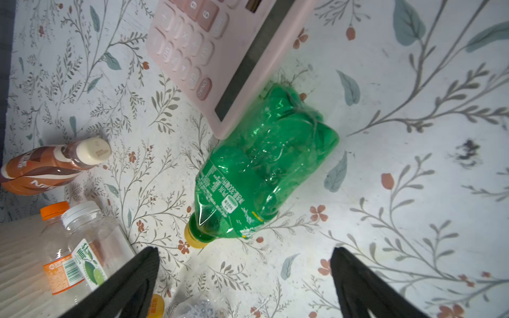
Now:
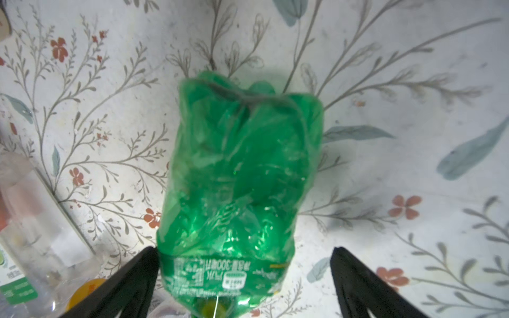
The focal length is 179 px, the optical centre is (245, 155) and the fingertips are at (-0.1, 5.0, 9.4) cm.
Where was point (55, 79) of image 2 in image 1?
[129, 172]
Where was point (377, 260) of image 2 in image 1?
[318, 254]
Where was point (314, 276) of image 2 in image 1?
[285, 274]
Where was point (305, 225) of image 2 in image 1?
[268, 235]
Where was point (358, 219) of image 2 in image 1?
[296, 226]
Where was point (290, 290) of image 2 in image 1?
[274, 289]
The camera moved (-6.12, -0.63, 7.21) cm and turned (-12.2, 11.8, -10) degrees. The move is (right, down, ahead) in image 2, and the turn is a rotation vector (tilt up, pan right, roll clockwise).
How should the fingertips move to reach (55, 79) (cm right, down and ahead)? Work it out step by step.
Match in image 1: (129, 172)
Lens distortion: small, but non-square pixels can throw off triangulation
Depth ≈ 12.7 cm
Right of the camera ≈ -13.5 cm
Down from the camera ≈ -5.1 cm
From the fingertips = (right, down, depth) − fingertips = (-13.5, -5.1, 12.7) − (-0.1, 5.0, 9.4) = (-13.4, -10.1, 3.3) cm
If I closed now, would that point be between the fingertips? no
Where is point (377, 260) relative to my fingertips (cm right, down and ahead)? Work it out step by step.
Match in image 1: (318, 254)
Lens distortion: small
Corrected for the turn = (318, 254) rotated by (12.2, -11.8, 10) degrees = (261, 212)
Disparity in x = 261 − 377 = -116 px
Pixels from centre = 261 − 245 = 16 px
Depth = (focal length × move right − pixels from centre × move ahead) ÷ disparity = (179 × (-6.12) − 16 × 7.21) ÷ (-116) = (-1095.48 − 115.36) ÷ (-116) = -1210.84 ÷ (-116) = 10.4 cm
Right of the camera ≈ 7.7 cm
Down from the camera ≈ 5.7 cm
From the fingertips = (right, down, depth) − fingertips = (7.7, 5.7, 10.4) − (-0.1, 5.0, 9.4) = (7.8, 0.7, 1.0) cm
If I closed now, would that point be between the fingertips? no
